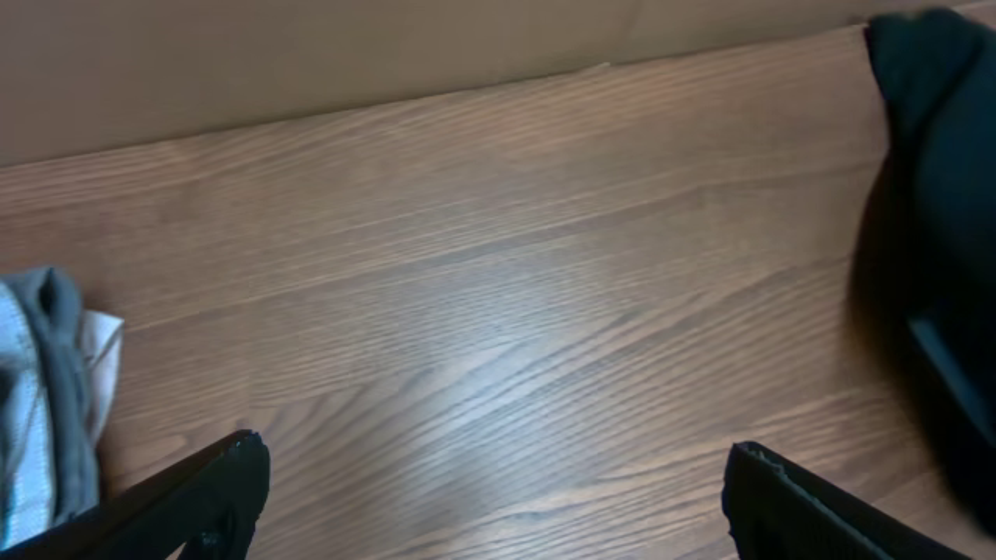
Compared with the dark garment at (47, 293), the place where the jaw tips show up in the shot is lower.
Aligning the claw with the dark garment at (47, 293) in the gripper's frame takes 0.290 m left and 0.076 m down.
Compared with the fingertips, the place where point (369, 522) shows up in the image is lower.
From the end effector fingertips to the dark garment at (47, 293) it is 0.368 m.
